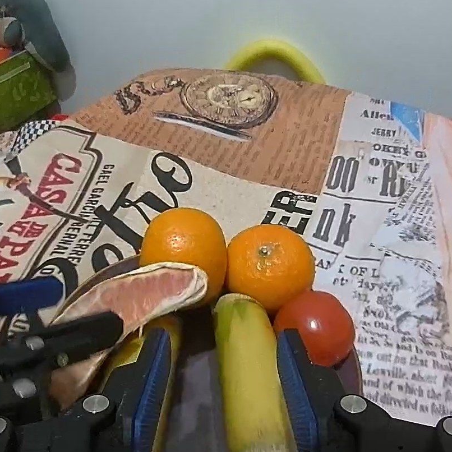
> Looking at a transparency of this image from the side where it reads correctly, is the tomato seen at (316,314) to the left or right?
right
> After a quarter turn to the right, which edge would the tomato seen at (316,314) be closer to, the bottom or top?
bottom
